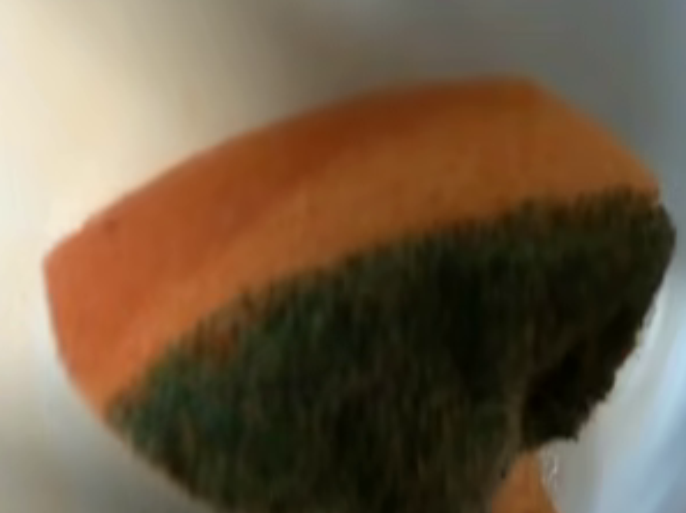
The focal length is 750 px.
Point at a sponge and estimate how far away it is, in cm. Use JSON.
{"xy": [349, 303], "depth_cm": 7.5}
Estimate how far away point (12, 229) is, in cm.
7.0
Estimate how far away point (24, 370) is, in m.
0.075
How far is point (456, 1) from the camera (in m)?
0.083
